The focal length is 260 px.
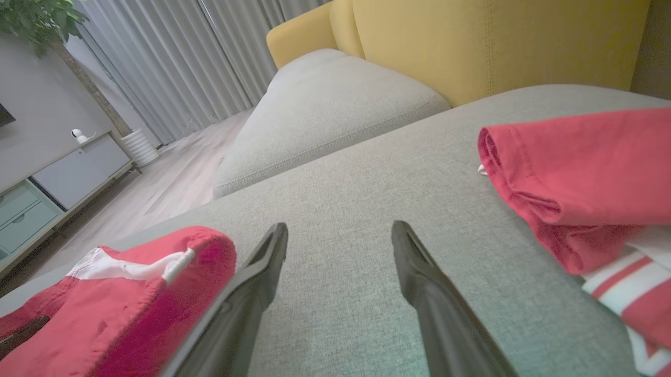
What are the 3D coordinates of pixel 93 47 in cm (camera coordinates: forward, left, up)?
(285.6, 284.4, 190.2)

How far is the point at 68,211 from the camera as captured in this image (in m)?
1.836

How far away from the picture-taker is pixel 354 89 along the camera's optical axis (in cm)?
64.1

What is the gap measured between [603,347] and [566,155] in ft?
0.344

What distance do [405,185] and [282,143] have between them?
0.381 m

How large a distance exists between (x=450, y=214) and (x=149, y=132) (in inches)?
168.03

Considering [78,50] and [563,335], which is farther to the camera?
[78,50]

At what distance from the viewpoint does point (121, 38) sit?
2.846 metres

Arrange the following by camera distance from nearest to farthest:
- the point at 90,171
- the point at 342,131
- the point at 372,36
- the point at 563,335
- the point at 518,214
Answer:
the point at 563,335, the point at 518,214, the point at 342,131, the point at 372,36, the point at 90,171

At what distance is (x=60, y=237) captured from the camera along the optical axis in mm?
1935

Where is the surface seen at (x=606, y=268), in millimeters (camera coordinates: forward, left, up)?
(112, -123, -27)

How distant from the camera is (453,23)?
437mm

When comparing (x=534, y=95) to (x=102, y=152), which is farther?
(x=102, y=152)

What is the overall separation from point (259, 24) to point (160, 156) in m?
1.929

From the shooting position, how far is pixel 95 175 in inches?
83.88

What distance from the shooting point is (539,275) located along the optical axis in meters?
0.131

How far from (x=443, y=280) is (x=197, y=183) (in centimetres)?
188.2

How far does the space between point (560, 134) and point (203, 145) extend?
2915 millimetres

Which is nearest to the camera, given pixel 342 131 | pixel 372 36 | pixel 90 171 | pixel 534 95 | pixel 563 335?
pixel 563 335

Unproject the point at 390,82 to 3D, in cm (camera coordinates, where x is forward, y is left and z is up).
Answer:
(61.4, -12.9, 30.4)

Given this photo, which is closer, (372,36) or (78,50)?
(372,36)

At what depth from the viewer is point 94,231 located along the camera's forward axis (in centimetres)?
173.9

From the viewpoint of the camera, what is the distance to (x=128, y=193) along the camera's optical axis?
2.186 metres
